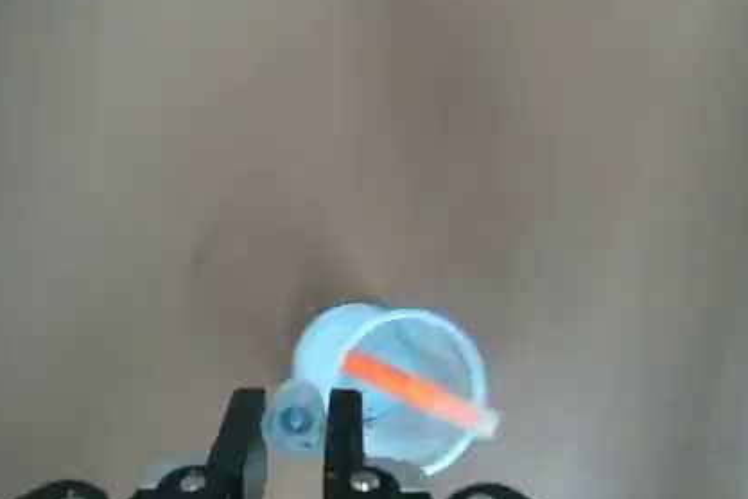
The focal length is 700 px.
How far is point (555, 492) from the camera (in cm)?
49.4
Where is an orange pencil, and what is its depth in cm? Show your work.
Position in the image: (415, 390)
Edge pixels: (344, 359), (496, 428)
Span in the image = √((496 - 344)² + (428 - 359)²) = 167 px
Physical span ≈ 10.3 cm
Distance from the camera = focal length · physical span / span in the image = 700 · 10.3 / 167 = 43.2 cm
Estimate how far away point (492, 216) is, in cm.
49.4
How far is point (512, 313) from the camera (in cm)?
49.4
